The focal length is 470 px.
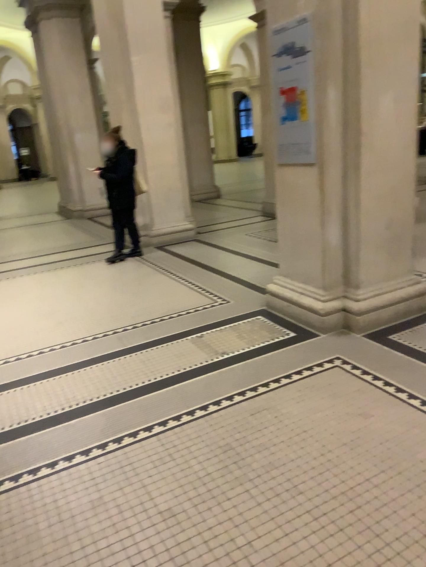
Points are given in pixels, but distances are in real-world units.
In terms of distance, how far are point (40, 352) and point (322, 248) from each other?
2.19m

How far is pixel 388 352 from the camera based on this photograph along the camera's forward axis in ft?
9.73

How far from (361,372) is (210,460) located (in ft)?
3.69

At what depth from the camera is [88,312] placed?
421 cm

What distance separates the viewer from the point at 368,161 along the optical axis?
3.10 m

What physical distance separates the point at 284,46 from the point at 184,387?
2.35 m

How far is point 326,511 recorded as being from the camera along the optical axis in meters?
1.77

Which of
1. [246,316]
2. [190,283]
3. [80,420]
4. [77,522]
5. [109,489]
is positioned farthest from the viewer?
[190,283]

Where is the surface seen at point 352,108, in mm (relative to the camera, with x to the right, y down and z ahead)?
(908, -1090, 3023)

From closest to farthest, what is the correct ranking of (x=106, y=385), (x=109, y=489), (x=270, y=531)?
(x=270, y=531) → (x=109, y=489) → (x=106, y=385)

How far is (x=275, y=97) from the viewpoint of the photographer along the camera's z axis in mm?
3367

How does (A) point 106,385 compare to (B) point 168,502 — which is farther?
(A) point 106,385

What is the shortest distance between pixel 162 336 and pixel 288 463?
1.69 meters

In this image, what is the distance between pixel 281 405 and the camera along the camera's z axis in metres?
2.51

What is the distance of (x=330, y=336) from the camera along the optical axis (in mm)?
3264

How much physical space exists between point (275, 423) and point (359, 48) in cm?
229

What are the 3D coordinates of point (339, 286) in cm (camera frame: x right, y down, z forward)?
(93, 6, 341)

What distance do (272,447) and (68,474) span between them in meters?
0.94

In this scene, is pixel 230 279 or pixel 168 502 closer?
pixel 168 502

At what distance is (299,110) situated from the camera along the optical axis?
10.6 ft

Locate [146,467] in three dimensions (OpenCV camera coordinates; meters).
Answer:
(-0.30, 0.86, 2.11)

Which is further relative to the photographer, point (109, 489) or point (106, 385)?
point (106, 385)

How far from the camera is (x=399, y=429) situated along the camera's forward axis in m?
2.19
